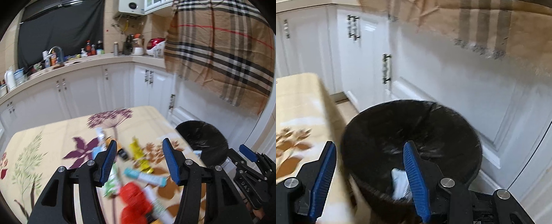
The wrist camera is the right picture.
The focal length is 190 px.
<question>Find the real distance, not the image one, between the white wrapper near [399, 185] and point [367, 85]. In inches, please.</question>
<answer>24.3</answer>
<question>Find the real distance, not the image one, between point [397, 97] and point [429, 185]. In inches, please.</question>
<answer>25.1</answer>
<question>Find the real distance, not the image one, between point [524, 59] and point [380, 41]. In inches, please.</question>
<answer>21.6</answer>
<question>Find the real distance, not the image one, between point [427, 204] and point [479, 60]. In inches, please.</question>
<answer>14.7</answer>
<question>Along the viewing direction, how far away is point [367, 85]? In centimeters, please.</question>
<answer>90.2</answer>
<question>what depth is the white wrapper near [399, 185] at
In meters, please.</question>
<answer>0.393</answer>
